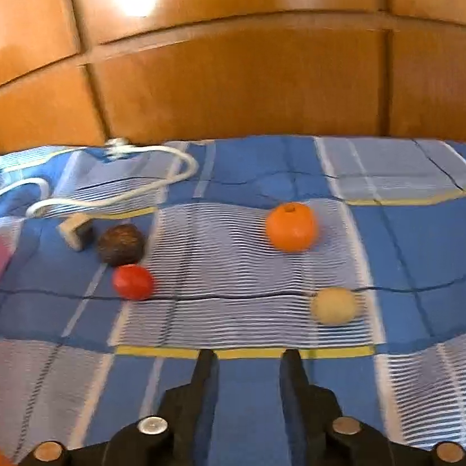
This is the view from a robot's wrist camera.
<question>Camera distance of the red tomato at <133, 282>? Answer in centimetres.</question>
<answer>around 23.9 centimetres</answer>
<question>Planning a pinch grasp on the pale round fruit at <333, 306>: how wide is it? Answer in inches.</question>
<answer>around 0.9 inches</answer>
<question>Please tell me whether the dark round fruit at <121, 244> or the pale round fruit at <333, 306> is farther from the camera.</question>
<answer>the dark round fruit</answer>
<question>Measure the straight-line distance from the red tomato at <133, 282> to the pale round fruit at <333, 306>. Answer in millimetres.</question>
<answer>around 138 millimetres</answer>
